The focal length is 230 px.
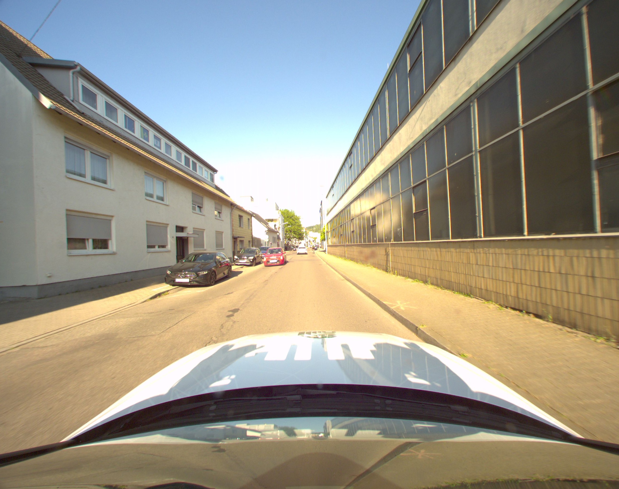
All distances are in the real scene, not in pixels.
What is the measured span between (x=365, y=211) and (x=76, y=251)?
1337 centimetres

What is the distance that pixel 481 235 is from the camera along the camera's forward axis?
510 cm

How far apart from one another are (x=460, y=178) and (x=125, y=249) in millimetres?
13474

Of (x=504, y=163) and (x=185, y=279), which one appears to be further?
(x=185, y=279)

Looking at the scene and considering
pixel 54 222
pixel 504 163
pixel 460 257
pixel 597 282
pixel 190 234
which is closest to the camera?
pixel 597 282

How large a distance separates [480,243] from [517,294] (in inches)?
48.6

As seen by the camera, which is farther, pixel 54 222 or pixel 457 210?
pixel 54 222

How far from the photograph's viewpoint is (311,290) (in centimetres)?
767

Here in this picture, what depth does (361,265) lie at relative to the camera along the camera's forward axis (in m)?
14.4

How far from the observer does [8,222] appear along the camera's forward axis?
24.0ft

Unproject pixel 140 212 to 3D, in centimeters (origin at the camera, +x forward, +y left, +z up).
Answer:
(1171, 879, 151)

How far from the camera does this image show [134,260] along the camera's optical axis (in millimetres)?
11230

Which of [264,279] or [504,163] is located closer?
[504,163]

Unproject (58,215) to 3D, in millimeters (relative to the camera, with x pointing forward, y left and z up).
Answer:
(7967, 8774, 955)

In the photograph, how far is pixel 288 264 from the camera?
1895 cm

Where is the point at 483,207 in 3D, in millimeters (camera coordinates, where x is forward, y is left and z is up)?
(5094, -3730, 780)

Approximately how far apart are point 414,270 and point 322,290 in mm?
3253

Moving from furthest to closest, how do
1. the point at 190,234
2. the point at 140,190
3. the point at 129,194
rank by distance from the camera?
the point at 190,234
the point at 140,190
the point at 129,194

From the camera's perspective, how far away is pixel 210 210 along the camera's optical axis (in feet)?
65.2

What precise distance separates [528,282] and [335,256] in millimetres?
21738

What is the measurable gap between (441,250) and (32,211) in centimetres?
1257

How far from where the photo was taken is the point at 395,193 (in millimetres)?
10064

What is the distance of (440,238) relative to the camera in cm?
661
